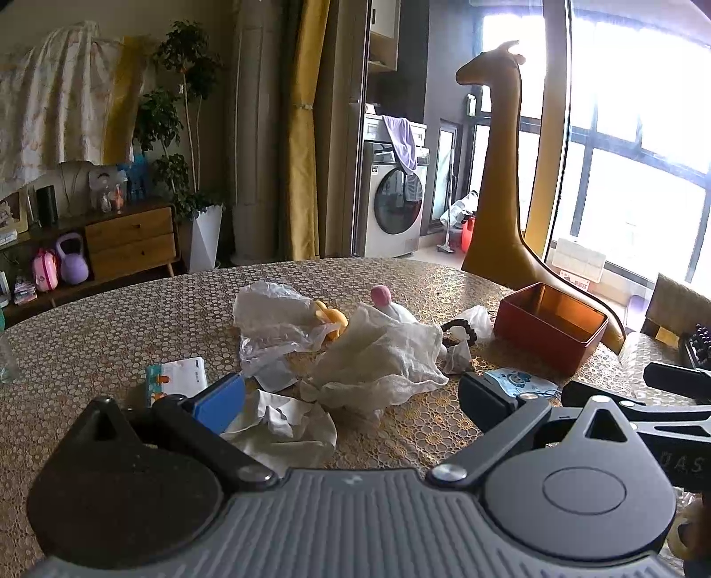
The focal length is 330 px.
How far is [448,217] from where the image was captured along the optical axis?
2681mm

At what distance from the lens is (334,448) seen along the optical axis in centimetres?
31.3

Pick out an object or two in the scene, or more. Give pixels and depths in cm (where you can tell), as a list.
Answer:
- tabletop [111,338]: 46.0 cm
- red tin [551,325]
- crumpled tissue [285,427]: 32.7 cm
- white gauze cloth [378,360]: 37.3 cm

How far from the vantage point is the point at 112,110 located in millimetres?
1224

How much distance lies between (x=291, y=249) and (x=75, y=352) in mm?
1468

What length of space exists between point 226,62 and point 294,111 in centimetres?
57.0

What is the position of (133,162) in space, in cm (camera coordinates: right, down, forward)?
(-121.8, -73.8, 145.4)

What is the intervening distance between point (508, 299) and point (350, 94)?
58.80 inches

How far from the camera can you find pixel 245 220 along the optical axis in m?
1.837

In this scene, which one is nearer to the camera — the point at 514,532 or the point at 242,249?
the point at 514,532

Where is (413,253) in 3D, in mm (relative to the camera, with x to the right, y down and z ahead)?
(461, -313, 2490)

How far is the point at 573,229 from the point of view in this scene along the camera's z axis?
217.9 cm

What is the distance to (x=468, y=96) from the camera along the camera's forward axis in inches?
94.47

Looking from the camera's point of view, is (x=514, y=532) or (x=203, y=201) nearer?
(x=514, y=532)

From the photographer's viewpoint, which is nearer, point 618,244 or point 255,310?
point 255,310

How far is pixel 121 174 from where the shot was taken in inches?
55.11

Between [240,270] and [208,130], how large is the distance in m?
1.360

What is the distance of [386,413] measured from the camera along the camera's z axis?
380mm
